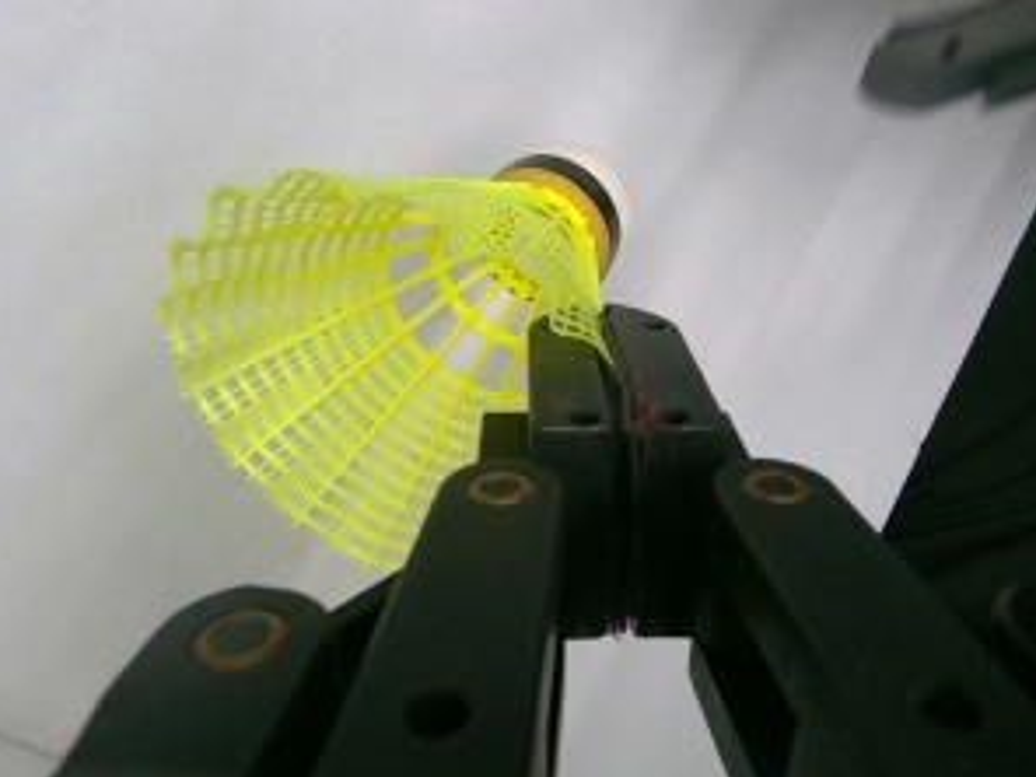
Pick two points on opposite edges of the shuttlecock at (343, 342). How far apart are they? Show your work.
Real span ≈ 7.7 cm
Opposite edges: (228, 453), (542, 154)
Span in pixels = √((542 − 228)² + (453 − 154)²) = 434 px
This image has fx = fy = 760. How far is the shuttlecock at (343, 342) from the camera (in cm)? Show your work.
Depth = focal length × real span ÷ span in pixels = 760 × 7.7 ÷ 434 = 13.5 cm
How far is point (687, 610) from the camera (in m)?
0.088
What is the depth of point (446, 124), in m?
0.178
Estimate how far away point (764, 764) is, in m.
0.073
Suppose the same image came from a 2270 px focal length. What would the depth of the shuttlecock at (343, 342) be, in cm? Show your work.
Depth = focal length × real span ÷ span in pixels = 2270 × 7.7 ÷ 434 = 40.3 cm
